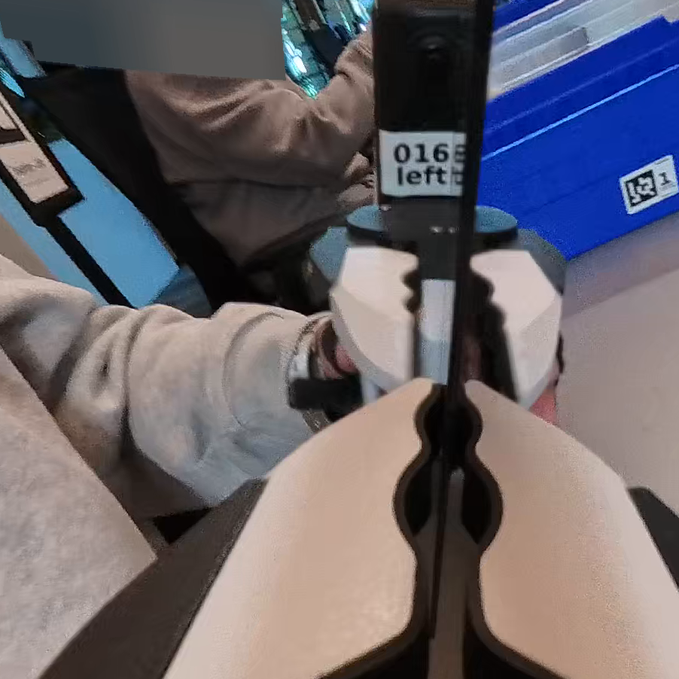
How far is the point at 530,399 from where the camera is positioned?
151 mm

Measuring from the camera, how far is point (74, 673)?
69 mm

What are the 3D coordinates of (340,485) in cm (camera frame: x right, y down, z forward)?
(0.1, 2.4, 9.5)

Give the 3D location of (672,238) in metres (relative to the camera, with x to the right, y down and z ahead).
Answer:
(0.246, -0.073, 0.421)

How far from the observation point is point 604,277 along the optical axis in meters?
0.424

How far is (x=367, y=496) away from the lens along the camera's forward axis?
0.092 meters

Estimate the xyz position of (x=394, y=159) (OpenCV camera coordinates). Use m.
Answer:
(0.027, -0.075, 0.274)

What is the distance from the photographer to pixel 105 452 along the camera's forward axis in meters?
0.407

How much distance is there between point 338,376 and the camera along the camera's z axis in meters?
0.271

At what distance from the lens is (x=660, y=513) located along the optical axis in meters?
0.081

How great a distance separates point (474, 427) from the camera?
0.110 meters

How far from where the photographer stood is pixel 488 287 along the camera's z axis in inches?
7.84
